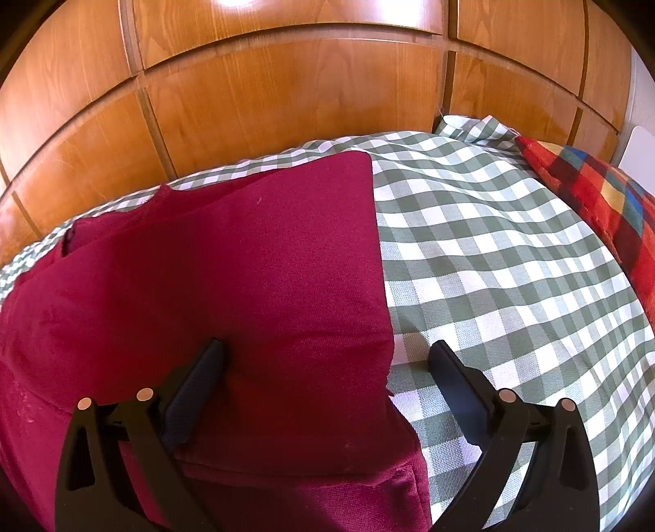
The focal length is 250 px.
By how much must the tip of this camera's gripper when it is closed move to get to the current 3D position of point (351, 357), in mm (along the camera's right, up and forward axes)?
(8, 4, -35)

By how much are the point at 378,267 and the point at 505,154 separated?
11.03 inches

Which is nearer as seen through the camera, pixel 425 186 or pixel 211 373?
pixel 211 373

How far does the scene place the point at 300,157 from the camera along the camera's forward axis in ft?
0.711

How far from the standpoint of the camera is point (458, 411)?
0.247 feet

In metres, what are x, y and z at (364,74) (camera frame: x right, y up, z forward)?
(0.043, 0.239, 0.230)

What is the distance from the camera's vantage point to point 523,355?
9.8 centimetres

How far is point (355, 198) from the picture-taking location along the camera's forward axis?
0.127 meters

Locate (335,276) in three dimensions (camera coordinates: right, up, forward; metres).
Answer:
(0.003, -0.001, 0.110)

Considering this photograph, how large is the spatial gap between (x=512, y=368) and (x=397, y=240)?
10.0 centimetres

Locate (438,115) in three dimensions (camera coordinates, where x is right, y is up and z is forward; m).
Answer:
(0.156, 0.225, 0.281)

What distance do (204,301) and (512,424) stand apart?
0.439 feet

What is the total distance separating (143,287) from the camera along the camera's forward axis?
0.381ft

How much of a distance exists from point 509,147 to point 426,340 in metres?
0.313

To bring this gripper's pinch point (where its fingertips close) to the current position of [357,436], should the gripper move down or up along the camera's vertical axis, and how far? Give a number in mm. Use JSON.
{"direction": "down", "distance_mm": 23}

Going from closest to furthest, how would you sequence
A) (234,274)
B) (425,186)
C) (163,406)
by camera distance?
(163,406)
(234,274)
(425,186)

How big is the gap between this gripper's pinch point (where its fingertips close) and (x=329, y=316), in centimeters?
3.2

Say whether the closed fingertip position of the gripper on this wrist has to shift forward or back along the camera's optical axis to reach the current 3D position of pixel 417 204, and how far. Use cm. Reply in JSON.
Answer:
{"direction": "forward", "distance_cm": 3.7}

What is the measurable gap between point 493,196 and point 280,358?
214mm

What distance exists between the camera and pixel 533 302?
116 mm

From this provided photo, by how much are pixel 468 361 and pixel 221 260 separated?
132 millimetres

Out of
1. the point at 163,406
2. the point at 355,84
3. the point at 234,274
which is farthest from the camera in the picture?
the point at 355,84

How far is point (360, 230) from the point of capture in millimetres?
120

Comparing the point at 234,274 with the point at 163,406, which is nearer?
the point at 163,406

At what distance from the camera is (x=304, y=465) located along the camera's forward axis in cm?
7.2

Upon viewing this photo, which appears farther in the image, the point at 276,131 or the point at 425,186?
the point at 276,131

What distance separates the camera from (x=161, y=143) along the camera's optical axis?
0.239 metres
